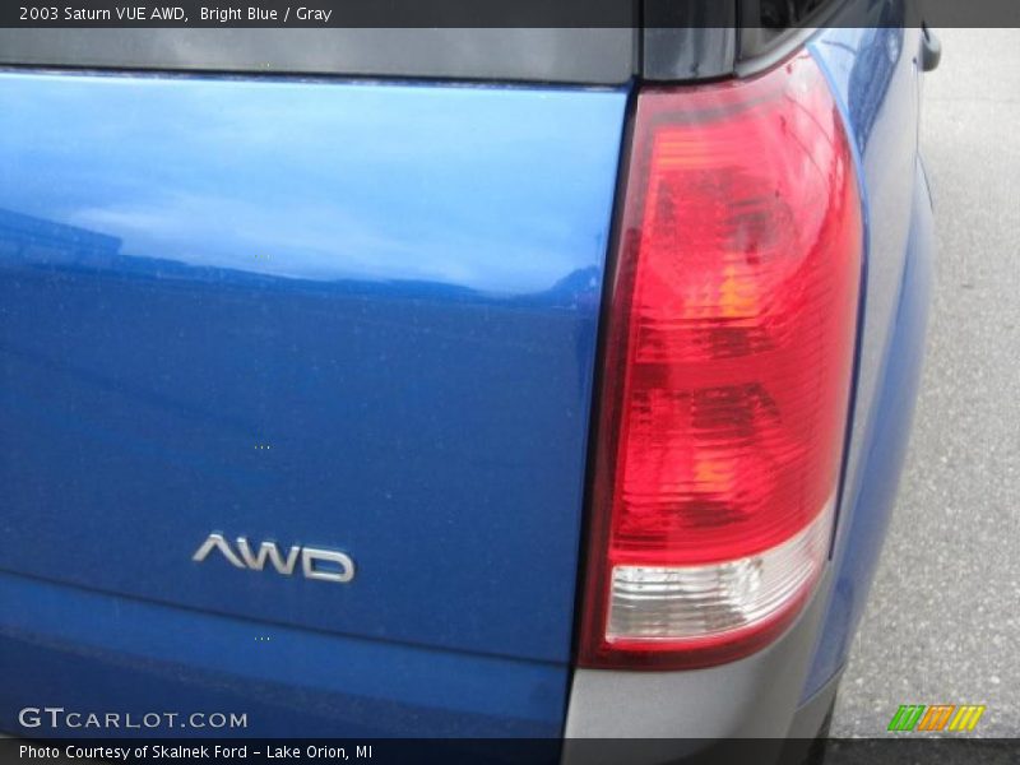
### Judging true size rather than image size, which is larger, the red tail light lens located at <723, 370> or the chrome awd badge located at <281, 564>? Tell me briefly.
The red tail light lens is physically larger.

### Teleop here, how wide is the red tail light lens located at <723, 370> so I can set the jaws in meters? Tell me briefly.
Around 0.18 m, I'd say.

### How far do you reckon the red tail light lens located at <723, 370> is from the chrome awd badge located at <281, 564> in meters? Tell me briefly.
I get 0.39 m.

